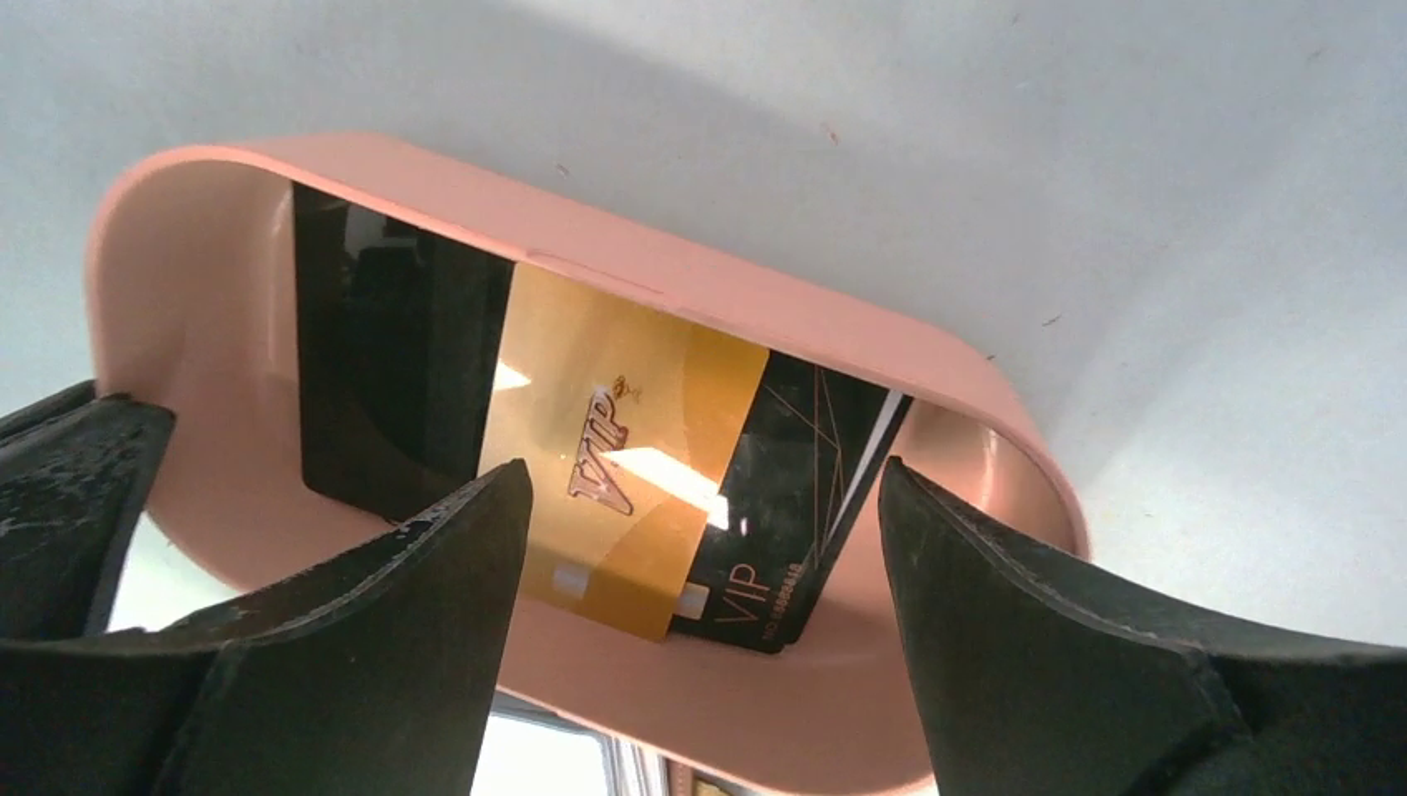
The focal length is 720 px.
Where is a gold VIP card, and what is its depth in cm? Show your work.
Pixel: (623, 382)
Edges: (486, 426), (718, 483)
Size in pixels = √((718 - 486)² + (483 - 426)²) = 239 px
Physical size ≈ 5.3 cm
Distance = focal length × physical size / size in pixels = 720 × 5.3 / 239 = 16.0 cm
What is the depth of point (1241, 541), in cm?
15.8
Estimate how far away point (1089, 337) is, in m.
0.15
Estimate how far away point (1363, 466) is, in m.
0.15
